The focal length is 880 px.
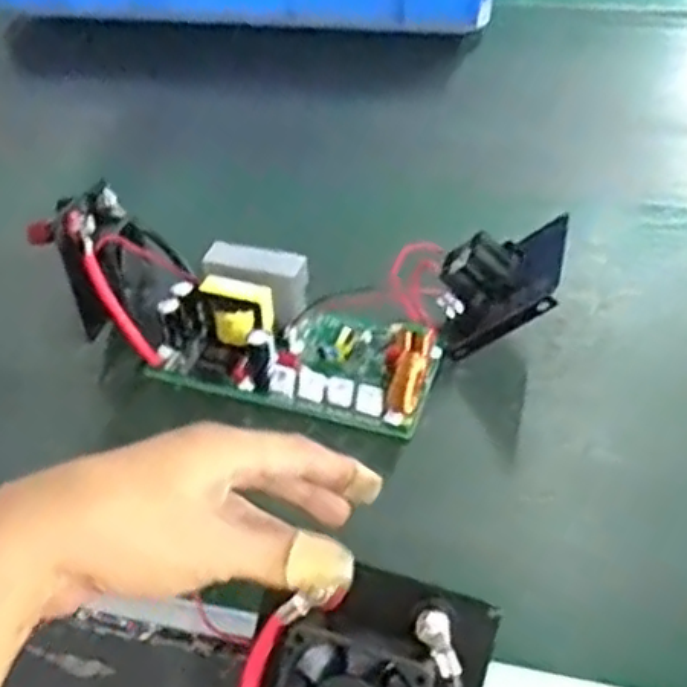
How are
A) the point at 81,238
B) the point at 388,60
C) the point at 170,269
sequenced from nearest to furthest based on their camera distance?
the point at 81,238, the point at 170,269, the point at 388,60

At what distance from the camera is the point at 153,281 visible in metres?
0.63

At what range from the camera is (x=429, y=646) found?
35.5 centimetres

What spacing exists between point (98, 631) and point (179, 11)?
66.1cm

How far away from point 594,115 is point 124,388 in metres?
0.65

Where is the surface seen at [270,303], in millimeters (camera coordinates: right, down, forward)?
(-48, -27, 582)

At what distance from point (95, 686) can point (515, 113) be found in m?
0.74

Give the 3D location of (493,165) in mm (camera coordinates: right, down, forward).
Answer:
(161, -192, 962)

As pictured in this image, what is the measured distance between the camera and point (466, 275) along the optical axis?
1.999ft

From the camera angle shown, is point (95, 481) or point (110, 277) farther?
point (110, 277)

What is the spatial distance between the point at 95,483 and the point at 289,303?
1.027 feet

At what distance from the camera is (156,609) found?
0.47 meters

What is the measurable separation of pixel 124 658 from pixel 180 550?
16.7 cm

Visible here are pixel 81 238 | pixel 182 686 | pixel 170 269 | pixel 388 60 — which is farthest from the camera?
pixel 388 60

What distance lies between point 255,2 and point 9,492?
723 millimetres

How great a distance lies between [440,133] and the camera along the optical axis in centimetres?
93.5

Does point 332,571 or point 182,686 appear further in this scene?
point 182,686

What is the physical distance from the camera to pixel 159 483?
0.31 meters

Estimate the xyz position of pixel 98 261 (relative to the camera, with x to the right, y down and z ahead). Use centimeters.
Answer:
(-16.1, -5.4, 56.8)

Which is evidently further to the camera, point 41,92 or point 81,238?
point 41,92

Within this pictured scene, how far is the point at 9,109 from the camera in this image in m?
1.05

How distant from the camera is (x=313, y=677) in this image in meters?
0.36

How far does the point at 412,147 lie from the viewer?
930 millimetres
